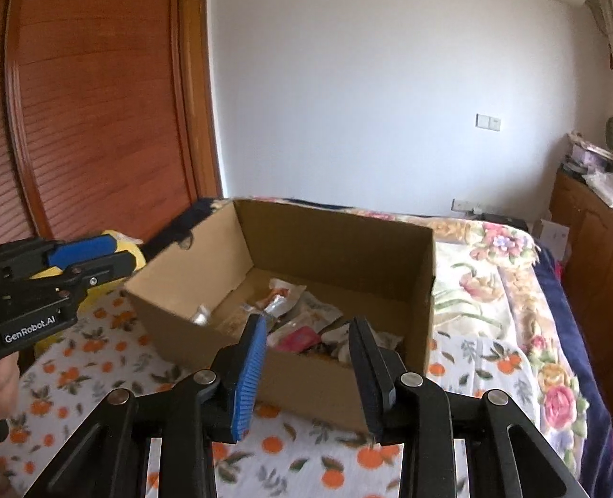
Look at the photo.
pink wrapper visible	Yes
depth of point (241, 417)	69 mm
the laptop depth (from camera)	No laptop visible
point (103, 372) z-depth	299 mm
